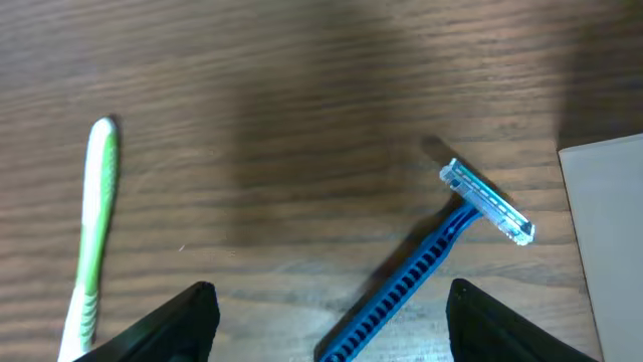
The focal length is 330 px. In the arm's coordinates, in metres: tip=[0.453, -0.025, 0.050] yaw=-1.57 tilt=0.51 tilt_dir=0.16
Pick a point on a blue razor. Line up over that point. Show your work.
Blue razor: pixel (485, 204)
Where the gripper would land: (331, 260)
Error right in the picture ≈ 0.062 m
Error up in the picture ≈ 0.027 m
Picture right, in the arm's axes = (cos(yaw), sin(yaw)) = (cos(-1.57), sin(-1.57)) = (0.001, -1.000)
Picture up, in the arm's axes = (-sin(yaw), cos(yaw)) = (1.000, 0.001)
Move = error right × picture right + error up × picture up = 0.062 × (0.001, -1.000) + 0.027 × (1.000, 0.001) = (0.027, -0.062) m
New position = tip + move = (0.453, -0.025) + (0.027, -0.062) = (0.480, -0.087) m
Distance to move = √(0.027² + (-0.062)²) = 0.068 m
Lined up before moving (within 0.02 m)? 0.068 ≥ 0.02, so no
